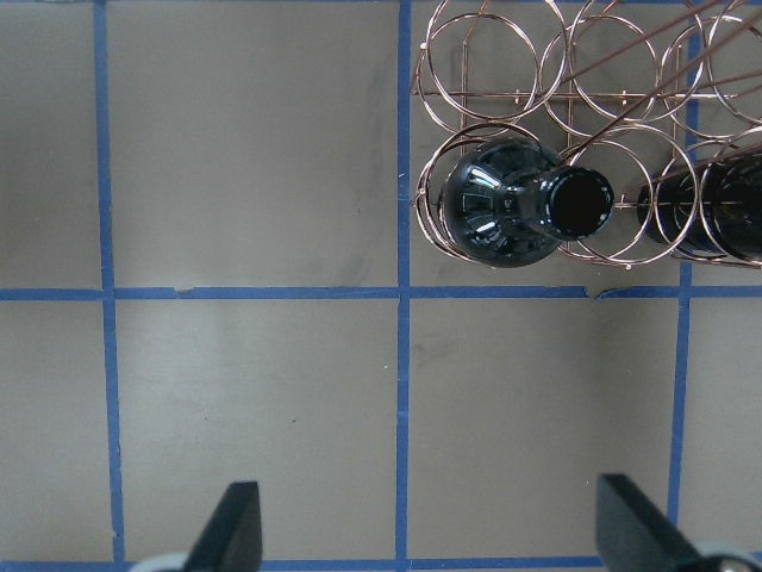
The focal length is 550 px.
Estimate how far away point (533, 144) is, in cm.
29.2
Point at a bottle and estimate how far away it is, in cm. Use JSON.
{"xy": [512, 201], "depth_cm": 25.9}
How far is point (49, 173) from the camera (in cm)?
44.6
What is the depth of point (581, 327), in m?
0.466
